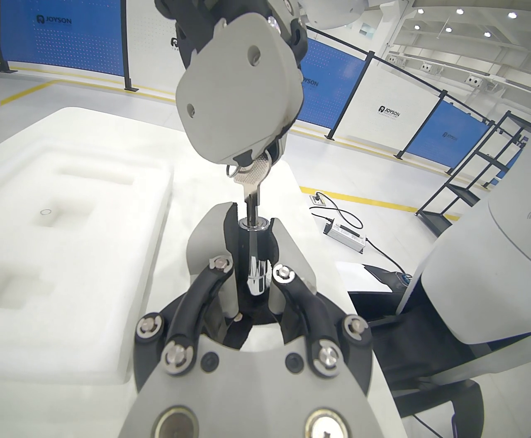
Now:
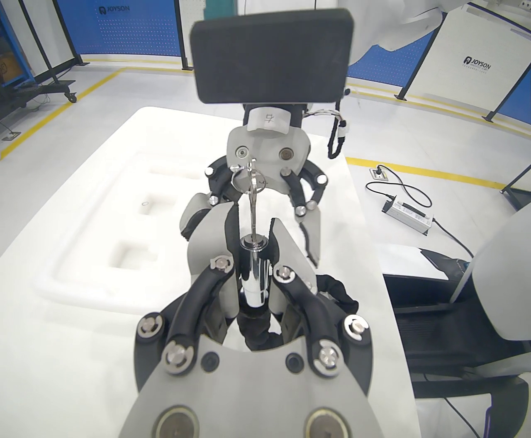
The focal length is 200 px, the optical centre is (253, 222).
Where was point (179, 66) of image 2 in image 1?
[121, 86]
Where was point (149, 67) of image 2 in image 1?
[86, 83]
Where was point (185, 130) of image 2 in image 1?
[119, 134]
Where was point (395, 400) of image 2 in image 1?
[387, 437]
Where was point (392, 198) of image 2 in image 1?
[331, 221]
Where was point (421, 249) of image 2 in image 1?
[364, 265]
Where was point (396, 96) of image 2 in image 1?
[326, 136]
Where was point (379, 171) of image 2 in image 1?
[317, 198]
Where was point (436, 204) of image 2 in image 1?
[366, 225]
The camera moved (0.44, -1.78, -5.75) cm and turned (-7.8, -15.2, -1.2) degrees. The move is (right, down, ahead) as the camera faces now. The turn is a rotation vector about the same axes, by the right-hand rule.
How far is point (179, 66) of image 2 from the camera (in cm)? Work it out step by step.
In image 1: (121, 86)
Lens distortion: too large to triangulate
Estimated depth ≈ 257.7 cm
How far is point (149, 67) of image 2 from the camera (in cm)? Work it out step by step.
In image 1: (86, 83)
Lens distortion: too large to triangulate
Estimated depth ≈ 258.1 cm
